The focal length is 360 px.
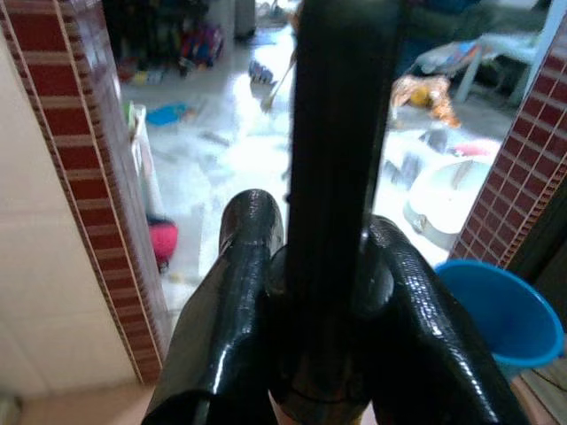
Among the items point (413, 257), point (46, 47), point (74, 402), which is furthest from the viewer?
point (74, 402)

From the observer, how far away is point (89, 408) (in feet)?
2.574

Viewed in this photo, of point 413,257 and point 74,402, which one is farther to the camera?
point 74,402

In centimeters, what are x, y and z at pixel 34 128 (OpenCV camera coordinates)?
(-30.6, -10.1, 43.7)

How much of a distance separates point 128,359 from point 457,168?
1261 millimetres

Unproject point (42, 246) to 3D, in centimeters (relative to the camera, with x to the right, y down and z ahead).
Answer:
(-37.3, 5.4, 55.1)

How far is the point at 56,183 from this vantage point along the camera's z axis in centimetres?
48.9

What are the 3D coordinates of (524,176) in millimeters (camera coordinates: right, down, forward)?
(565, -83, 846)

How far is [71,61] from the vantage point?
39.7cm

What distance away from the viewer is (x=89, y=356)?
0.746 m

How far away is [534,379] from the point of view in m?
0.900

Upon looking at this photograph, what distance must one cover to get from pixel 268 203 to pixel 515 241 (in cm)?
97.7

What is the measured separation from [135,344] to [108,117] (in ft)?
1.573

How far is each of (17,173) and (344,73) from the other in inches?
21.73

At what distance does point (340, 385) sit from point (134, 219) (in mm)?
586

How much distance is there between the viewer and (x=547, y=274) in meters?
0.939

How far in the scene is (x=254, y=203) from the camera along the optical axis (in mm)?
97

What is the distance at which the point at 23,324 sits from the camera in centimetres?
65.1

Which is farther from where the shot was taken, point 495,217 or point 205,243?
point 205,243

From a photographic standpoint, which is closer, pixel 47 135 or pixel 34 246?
pixel 47 135

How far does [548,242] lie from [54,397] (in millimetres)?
1216

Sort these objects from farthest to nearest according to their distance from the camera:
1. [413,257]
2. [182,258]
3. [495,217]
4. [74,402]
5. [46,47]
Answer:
[182,258] → [495,217] → [74,402] → [46,47] → [413,257]

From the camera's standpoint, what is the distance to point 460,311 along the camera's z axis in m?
0.062
